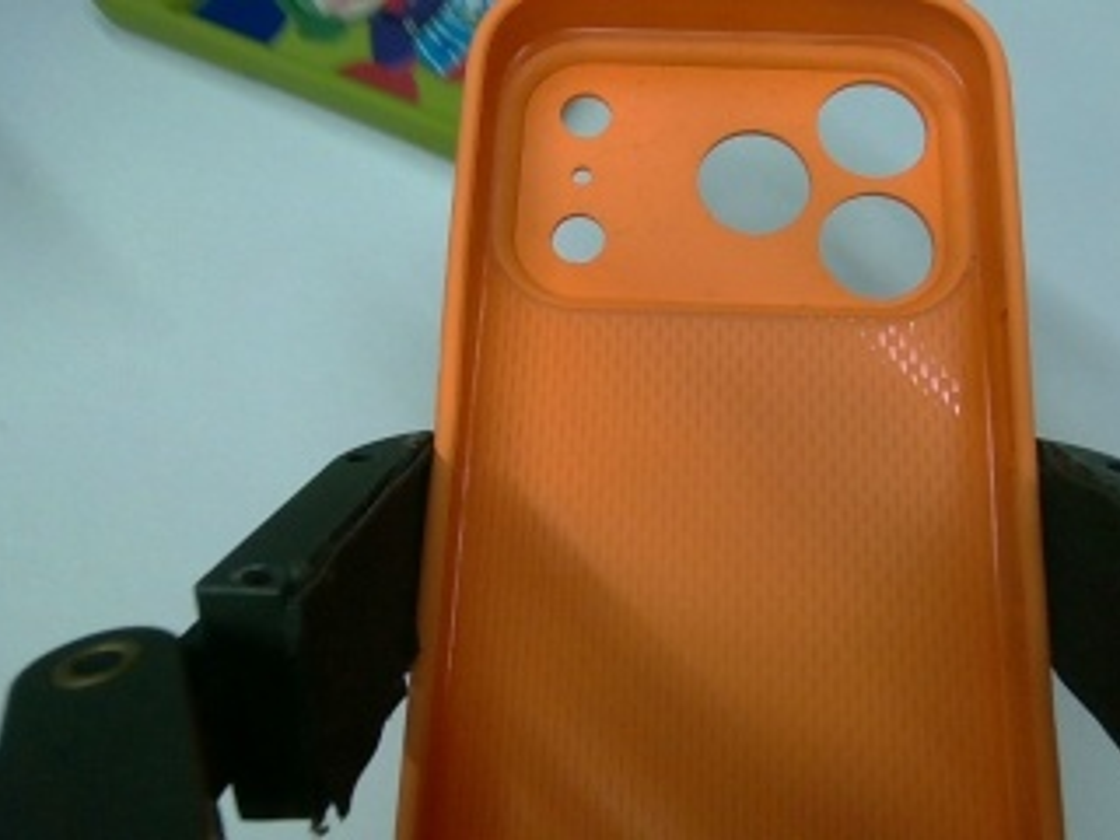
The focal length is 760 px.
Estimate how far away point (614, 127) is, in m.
0.10
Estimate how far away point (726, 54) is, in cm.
10.0
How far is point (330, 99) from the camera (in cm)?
21.1
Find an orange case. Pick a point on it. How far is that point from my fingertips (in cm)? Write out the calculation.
Where the fingertips would meet: at (710, 464), depth: about 11.2 cm
Orange case: at (736, 656), depth: about 8.2 cm
Forward = object depth - fingertip depth = 8.2 - 11.2 = -3.0 cm
Right of the fingertips: about 0.1 cm
Down from the fingertips: about 1.9 cm
Straight-line distance = sqrt(forward^2 + right^2 + down^2) = sqrt((-3.0)^2 + 0.1^2 + 1.9^2) = 3.6 cm
